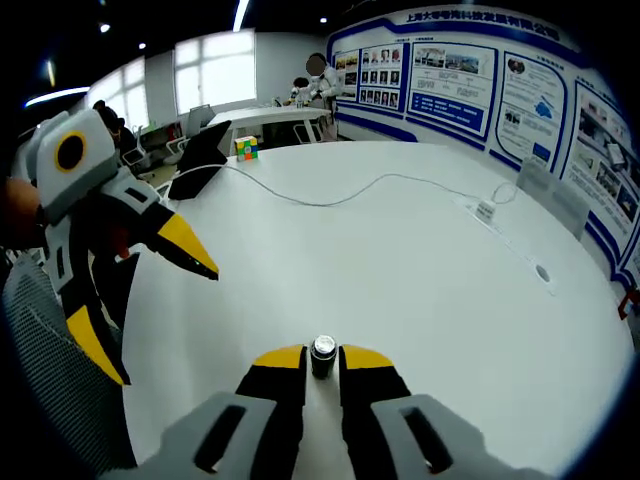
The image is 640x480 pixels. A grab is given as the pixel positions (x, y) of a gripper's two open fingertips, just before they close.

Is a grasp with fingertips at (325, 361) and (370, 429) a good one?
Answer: No

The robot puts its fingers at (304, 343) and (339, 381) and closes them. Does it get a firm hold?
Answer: Yes

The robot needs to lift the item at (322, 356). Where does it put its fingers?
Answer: [[294, 359], [350, 363]]

